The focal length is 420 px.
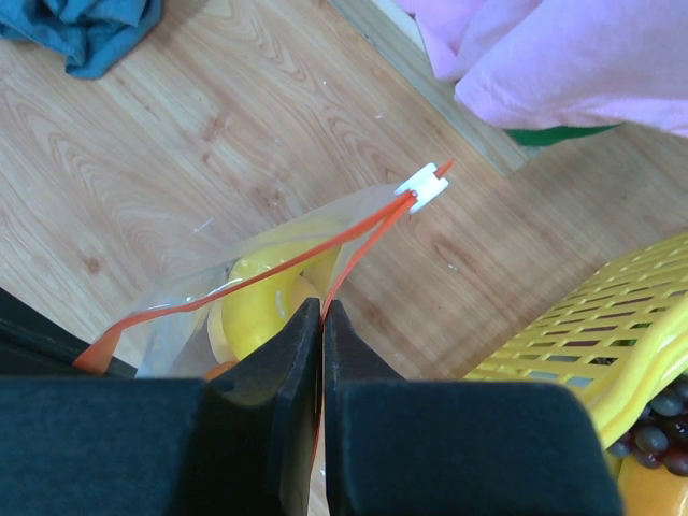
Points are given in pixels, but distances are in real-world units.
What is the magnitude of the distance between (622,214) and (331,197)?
0.966ft

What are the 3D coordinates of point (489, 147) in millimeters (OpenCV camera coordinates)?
(143, -103, 399)

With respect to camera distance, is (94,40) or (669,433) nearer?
(669,433)

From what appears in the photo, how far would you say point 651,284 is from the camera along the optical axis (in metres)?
0.260

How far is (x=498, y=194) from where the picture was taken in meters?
0.412

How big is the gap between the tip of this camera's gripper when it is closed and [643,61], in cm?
16.9

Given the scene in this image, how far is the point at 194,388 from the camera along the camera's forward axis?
3.3cm

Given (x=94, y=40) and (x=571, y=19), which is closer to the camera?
(x=571, y=19)

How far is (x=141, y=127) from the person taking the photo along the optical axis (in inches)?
15.69

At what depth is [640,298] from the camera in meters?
0.250

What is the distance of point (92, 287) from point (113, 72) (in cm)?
21.0

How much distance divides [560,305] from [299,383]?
0.357 meters

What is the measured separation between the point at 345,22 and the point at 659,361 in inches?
16.15

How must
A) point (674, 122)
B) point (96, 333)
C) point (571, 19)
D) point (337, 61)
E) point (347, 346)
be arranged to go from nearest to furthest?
point (347, 346) → point (571, 19) → point (674, 122) → point (96, 333) → point (337, 61)

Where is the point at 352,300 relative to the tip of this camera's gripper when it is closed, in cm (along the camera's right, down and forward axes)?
(1.7, 2.2, 23.7)

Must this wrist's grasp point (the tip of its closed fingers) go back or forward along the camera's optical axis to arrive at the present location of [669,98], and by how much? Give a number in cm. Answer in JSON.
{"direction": "forward", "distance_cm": 5.0}

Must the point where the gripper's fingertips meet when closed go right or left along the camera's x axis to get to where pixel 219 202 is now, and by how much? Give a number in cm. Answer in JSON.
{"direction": "left", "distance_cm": 10.7}

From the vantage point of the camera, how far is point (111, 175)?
38.9 cm

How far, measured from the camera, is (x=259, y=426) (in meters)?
0.046

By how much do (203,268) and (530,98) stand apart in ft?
0.947

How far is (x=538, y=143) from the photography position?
0.347m

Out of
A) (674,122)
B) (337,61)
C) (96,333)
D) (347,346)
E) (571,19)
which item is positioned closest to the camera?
(347,346)

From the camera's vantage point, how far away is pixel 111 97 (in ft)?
1.316

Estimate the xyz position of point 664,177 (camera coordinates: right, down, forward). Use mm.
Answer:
(335, -80, 428)

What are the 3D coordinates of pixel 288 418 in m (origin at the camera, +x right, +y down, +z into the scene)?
(-0.007, 0.023, 0.059)

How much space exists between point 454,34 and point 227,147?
236 mm
